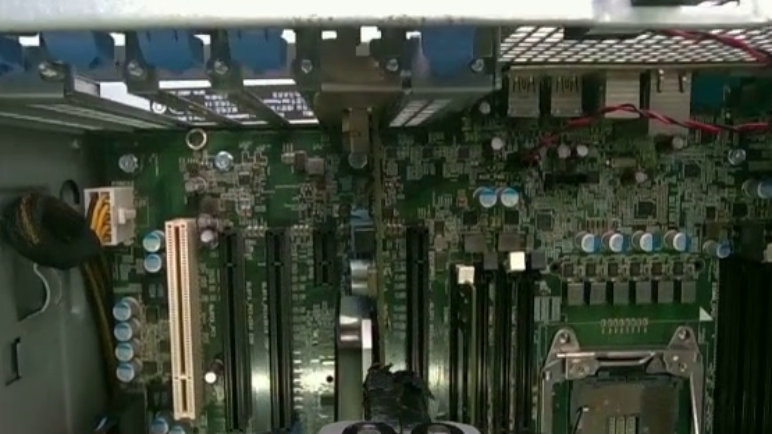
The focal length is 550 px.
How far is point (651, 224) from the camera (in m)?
0.25
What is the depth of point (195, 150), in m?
0.24
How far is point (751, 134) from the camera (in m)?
0.24
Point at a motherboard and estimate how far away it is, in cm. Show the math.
Location: (516, 260)
Endpoints: (113, 271), (719, 293)
Size in pixels = √((719 − 113)² + (293 − 271)²) = 606 px
Physical size ≈ 27.5 cm
Distance from the camera = focal length × physical size ÷ size in pixels = 550 × 27.5 ÷ 606 = 25.0 cm
